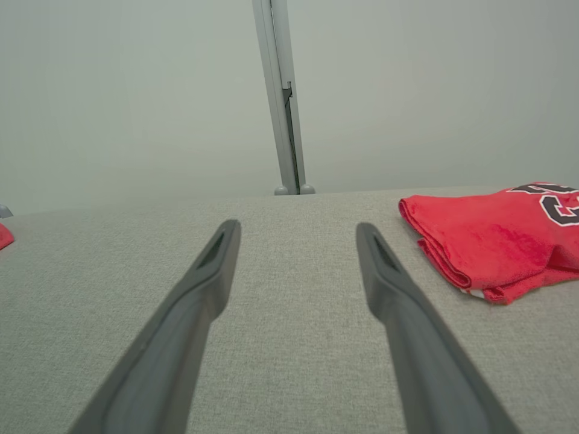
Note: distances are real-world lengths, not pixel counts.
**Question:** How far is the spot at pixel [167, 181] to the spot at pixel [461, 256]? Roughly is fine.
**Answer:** 77 centimeters.

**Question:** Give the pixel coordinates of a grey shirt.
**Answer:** Not in frame.

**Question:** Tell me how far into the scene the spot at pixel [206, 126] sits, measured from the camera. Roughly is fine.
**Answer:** 73 centimeters.

